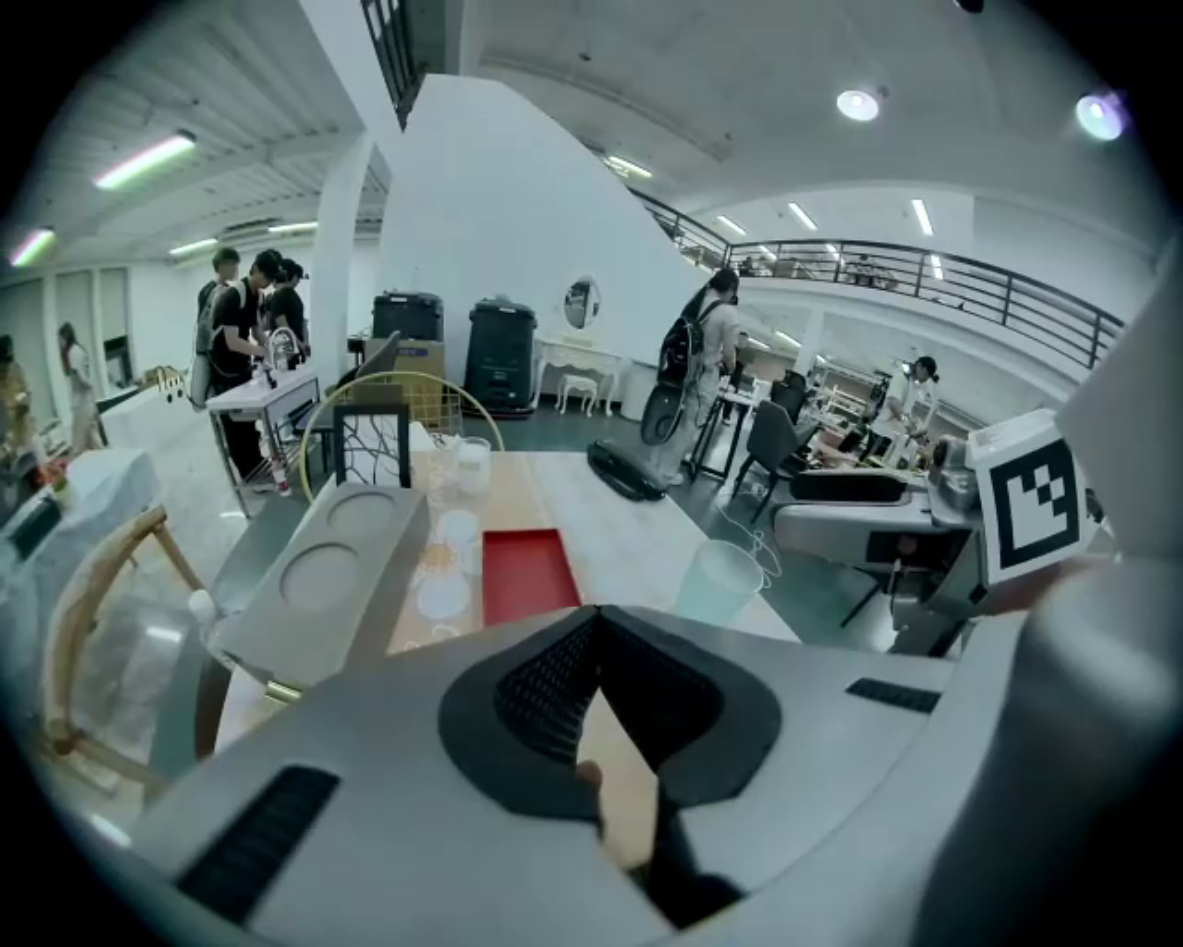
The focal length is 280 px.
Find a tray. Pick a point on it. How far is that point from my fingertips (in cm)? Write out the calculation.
Where the fingertips would meet: at (613, 599), depth ~ 11.0 cm
Tray: at (527, 576), depth ~ 31.4 cm
Ahead = object depth - fingertip depth = 31.4 - 11.0 = 20.4 cm
Right of the fingertips ~ -8.6 cm
Down from the fingertips ~ 7.1 cm
Total distance = sqrt(ahead**2 + right**2 + down**2) = sqrt(20.4**2 + (-8.6)**2 + 7.1**2) = 23.2 cm
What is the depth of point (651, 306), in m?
3.174
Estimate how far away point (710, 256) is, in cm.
419.0
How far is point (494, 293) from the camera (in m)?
2.387
